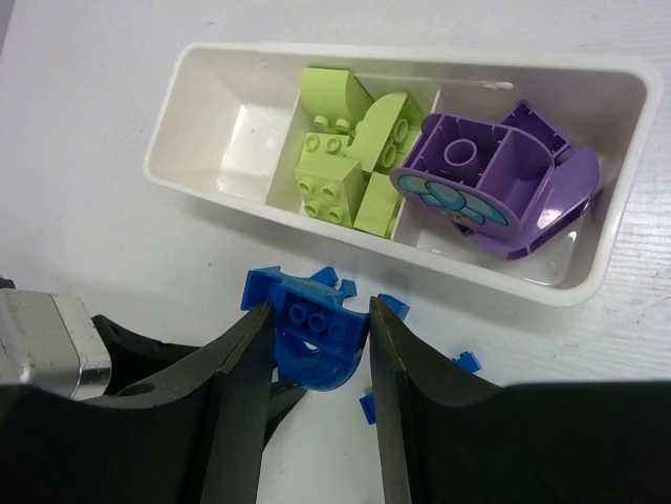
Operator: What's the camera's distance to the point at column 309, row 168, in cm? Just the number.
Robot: 22.3
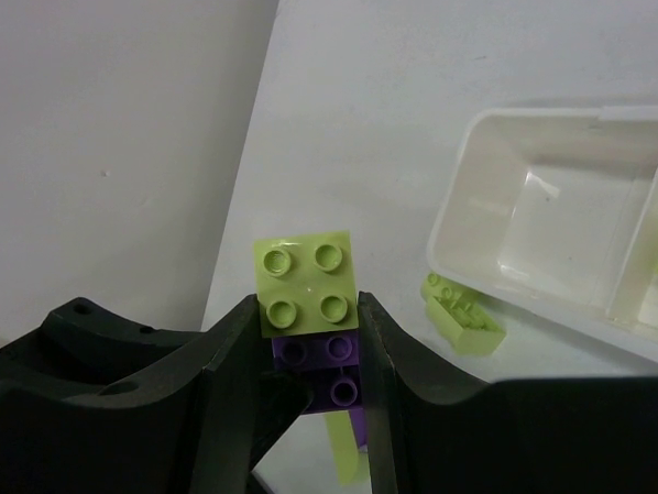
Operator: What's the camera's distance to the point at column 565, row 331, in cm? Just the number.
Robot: 24.8
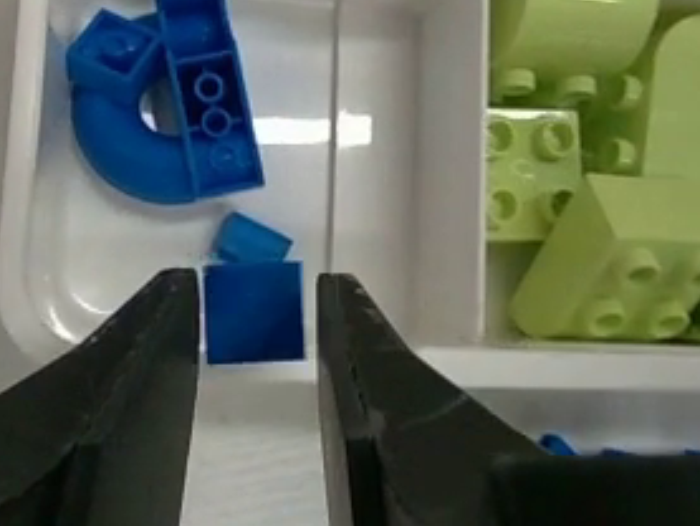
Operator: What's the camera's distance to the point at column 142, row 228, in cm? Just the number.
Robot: 22.9
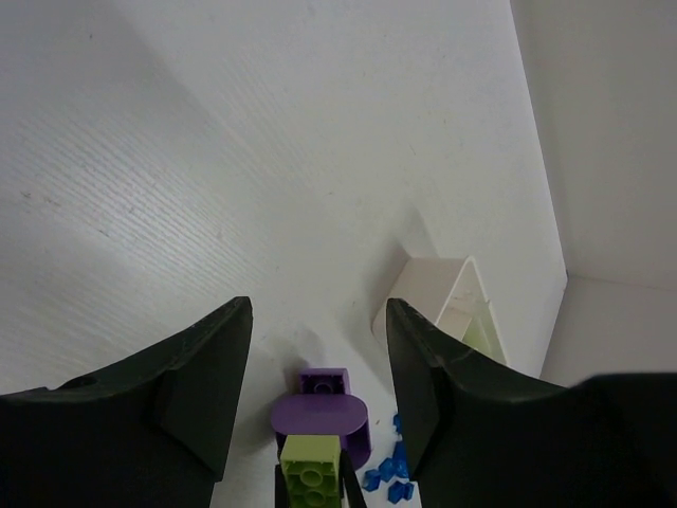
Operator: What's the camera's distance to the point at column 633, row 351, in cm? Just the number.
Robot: 84.2
